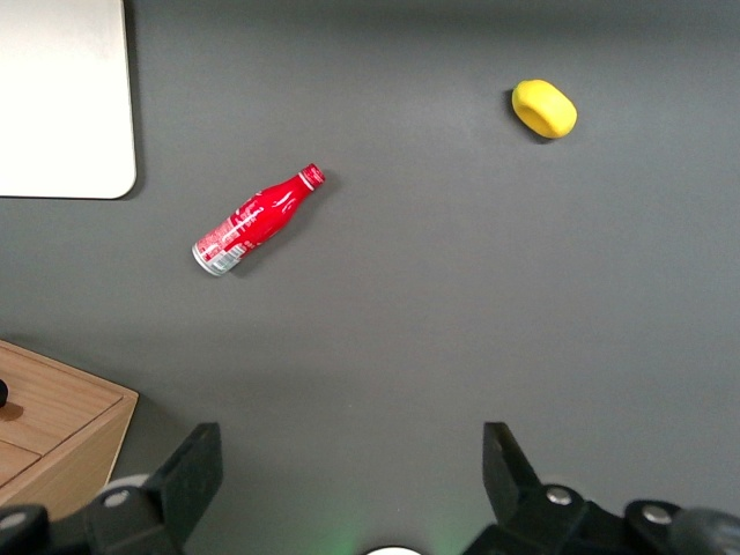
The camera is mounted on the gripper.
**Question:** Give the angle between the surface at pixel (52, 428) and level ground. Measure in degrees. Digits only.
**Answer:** 82

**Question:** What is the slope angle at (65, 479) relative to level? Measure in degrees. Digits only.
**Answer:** 85

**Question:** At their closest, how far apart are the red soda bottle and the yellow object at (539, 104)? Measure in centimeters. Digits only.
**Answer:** 24.9

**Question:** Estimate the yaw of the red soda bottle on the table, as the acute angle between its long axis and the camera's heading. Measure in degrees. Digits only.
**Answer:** 53

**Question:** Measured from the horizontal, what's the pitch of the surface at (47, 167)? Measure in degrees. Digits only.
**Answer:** 1

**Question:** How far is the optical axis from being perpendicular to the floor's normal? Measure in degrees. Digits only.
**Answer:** 80

